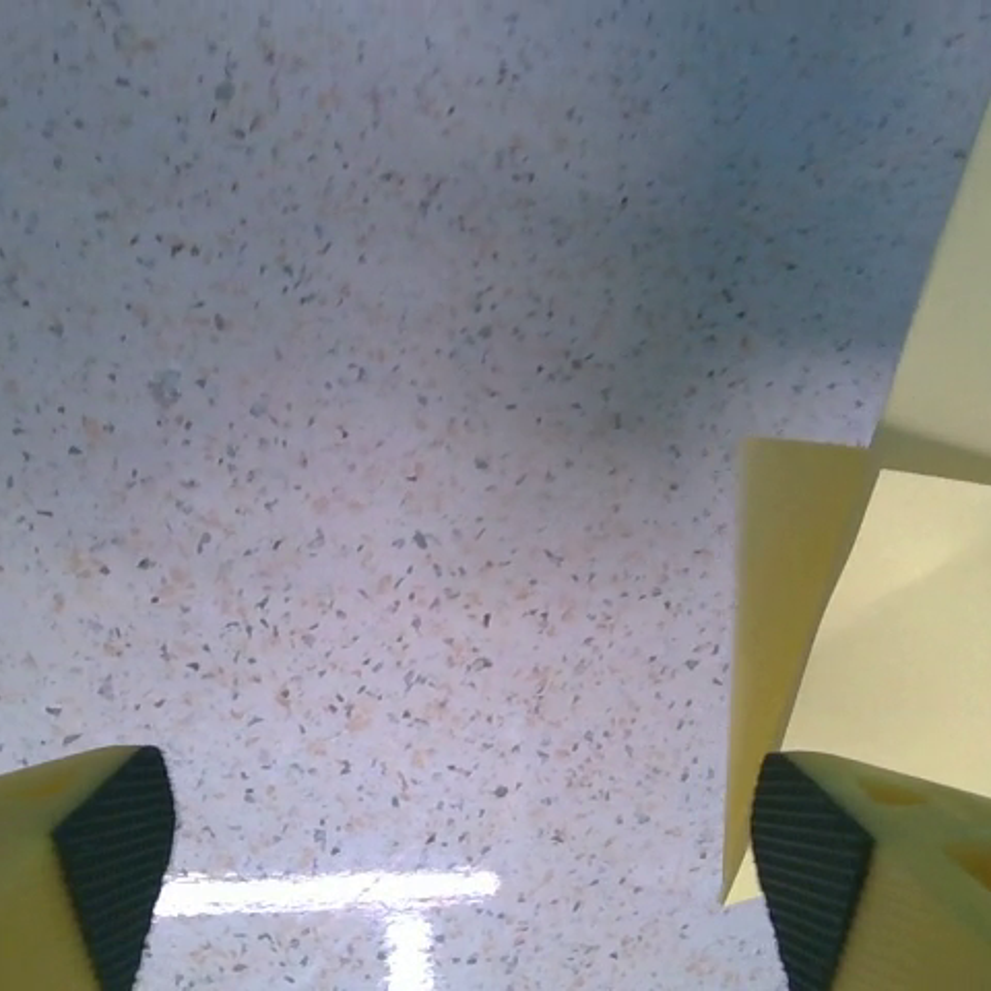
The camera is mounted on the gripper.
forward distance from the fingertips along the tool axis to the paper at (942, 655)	4.3 cm.
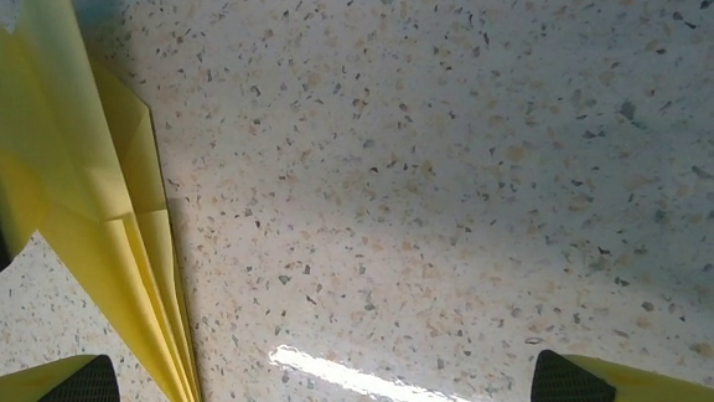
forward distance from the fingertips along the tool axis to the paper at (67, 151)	12.4 cm.
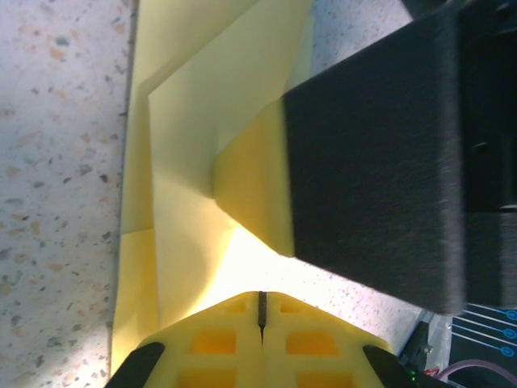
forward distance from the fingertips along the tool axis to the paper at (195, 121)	4.0 cm.
